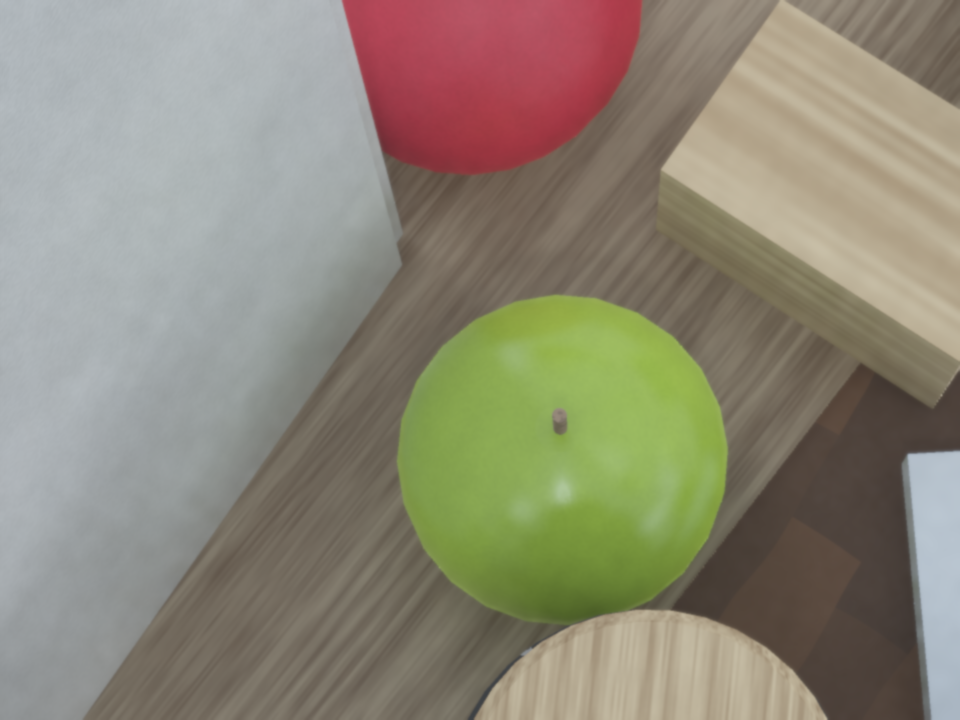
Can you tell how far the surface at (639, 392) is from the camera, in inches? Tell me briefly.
Approximately 17.0 inches.
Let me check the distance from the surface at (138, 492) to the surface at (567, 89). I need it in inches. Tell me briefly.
roughly 4.2 inches
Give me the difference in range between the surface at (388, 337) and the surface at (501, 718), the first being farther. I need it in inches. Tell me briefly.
It's 5.2 inches farther away.
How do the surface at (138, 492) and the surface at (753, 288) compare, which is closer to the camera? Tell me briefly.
That's the surface at (138, 492).
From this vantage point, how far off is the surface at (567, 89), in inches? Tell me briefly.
Depth: 17.7 inches.
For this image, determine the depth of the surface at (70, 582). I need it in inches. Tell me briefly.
About 16.2 inches from the camera.
